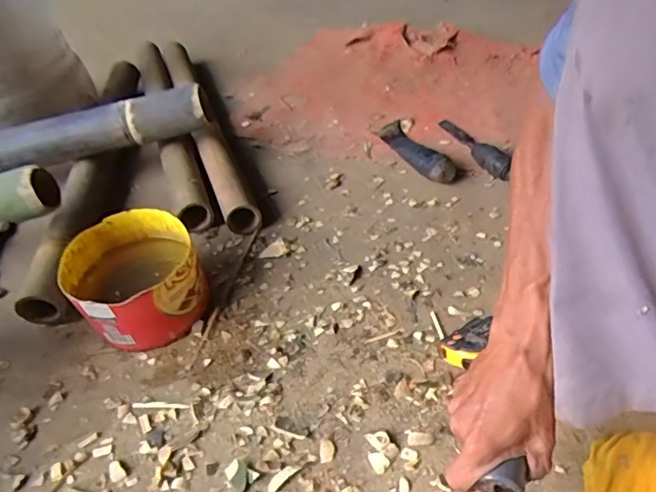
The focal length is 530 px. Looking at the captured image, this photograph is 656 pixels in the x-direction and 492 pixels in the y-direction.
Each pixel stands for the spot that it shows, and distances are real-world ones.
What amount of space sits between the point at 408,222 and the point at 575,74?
1.759 ft

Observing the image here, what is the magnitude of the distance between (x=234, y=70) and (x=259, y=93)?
0.314 meters

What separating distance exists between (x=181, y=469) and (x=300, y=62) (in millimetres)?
819

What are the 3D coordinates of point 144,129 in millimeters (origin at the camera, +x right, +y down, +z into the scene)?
(-269, -172, 836)

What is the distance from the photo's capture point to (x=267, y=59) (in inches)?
49.88

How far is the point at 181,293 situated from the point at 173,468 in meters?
0.193

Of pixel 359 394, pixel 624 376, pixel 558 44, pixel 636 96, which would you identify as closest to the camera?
pixel 636 96

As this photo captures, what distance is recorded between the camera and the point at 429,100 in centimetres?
93.7

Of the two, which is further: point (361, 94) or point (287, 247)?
point (361, 94)

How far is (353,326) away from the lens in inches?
25.44

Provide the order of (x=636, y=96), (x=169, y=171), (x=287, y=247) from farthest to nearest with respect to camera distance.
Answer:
(x=169, y=171)
(x=287, y=247)
(x=636, y=96)

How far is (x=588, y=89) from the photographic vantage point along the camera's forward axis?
0.212m

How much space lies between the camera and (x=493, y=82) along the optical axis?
3.084 feet

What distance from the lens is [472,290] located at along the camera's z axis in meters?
0.653

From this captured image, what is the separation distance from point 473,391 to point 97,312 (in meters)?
0.432

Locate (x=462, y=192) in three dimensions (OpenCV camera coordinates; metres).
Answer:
(0.200, -0.079, 0.779)

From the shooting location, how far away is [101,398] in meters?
0.626

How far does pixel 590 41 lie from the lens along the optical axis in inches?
8.13

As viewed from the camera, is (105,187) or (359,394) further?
(105,187)

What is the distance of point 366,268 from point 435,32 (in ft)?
1.905

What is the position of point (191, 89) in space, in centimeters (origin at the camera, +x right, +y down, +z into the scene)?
(-19.8, -22.9, 82.0)

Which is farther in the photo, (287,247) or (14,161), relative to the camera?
(14,161)

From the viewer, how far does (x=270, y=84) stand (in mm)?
1063
